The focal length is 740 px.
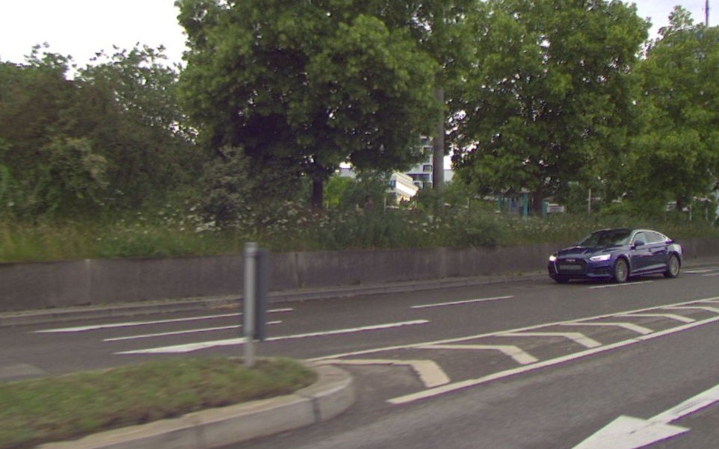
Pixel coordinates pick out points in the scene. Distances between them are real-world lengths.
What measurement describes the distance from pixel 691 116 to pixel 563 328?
24.0 m

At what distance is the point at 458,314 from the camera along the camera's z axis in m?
12.1

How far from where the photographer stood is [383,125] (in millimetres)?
19286

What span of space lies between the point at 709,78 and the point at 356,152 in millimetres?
19522

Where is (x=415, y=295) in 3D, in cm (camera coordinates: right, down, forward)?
(116, 145, 1597)

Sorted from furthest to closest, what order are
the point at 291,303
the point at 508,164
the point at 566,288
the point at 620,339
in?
the point at 508,164 → the point at 566,288 → the point at 291,303 → the point at 620,339

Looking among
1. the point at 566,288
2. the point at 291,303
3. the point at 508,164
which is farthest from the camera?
the point at 508,164

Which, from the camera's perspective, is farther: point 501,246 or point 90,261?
point 501,246

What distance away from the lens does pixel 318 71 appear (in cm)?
1692

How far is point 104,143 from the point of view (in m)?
15.3

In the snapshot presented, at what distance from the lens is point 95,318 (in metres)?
12.5

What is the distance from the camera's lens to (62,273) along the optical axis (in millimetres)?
13251

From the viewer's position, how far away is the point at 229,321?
11566 mm

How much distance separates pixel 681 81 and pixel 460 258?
17.0m

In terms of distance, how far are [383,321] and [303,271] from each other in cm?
603

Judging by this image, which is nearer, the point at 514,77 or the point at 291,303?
the point at 291,303

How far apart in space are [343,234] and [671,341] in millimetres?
10255

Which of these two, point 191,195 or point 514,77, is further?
point 514,77

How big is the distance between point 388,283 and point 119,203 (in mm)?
6645

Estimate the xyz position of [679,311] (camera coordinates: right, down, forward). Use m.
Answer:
(4.97, 1.30, 12.17)

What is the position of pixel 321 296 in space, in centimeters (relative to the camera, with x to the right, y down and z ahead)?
(-87, 153, 1647)

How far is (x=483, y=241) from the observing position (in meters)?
21.7

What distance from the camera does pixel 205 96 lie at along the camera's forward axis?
690 inches
